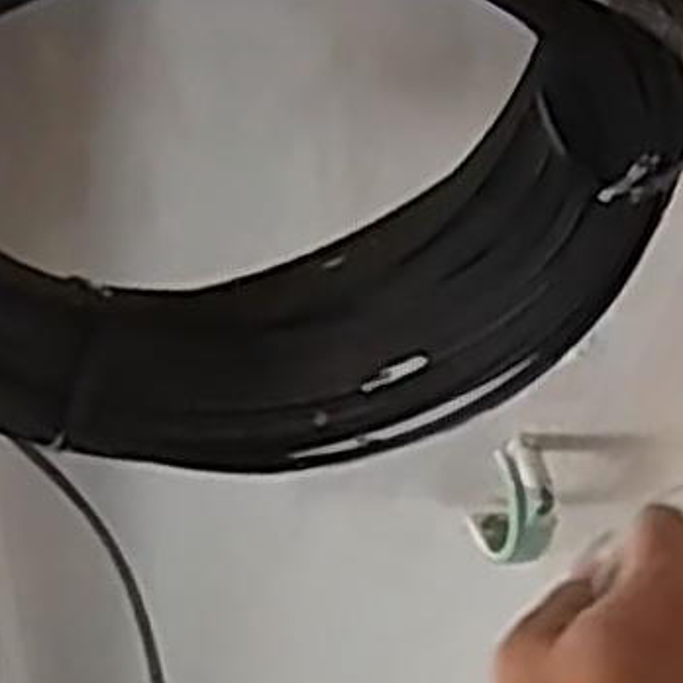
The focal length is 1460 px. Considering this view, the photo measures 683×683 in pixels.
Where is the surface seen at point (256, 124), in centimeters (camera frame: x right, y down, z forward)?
(-2.6, -6.7, 44.7)

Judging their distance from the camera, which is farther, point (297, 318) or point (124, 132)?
point (124, 132)

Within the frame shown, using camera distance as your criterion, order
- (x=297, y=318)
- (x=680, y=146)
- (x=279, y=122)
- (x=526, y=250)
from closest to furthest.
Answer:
(x=680, y=146)
(x=526, y=250)
(x=297, y=318)
(x=279, y=122)

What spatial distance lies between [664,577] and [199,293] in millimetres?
168

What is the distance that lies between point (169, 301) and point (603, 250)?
0.11 meters

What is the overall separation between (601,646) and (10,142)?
23.4 cm

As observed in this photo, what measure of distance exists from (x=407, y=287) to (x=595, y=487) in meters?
0.26

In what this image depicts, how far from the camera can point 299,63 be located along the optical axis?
1.404 feet

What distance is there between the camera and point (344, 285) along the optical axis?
0.37 meters

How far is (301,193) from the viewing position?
0.46 metres

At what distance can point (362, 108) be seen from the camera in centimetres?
44.1

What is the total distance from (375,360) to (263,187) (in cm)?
12.1

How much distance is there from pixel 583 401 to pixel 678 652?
0.15m

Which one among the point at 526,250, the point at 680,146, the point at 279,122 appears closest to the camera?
the point at 680,146

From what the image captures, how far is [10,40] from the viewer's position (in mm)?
428

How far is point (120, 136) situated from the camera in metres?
0.45

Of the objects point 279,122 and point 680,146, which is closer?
point 680,146

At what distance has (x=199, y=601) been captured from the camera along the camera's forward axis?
67.4cm

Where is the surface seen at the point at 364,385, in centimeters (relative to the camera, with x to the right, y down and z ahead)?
(0.5, 1.1, 36.0)

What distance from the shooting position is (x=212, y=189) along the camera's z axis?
46.5cm

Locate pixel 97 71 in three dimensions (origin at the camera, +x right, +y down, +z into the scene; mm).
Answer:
(-74, -82, 438)

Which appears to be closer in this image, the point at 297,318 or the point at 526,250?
the point at 526,250

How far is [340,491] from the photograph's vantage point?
621 millimetres
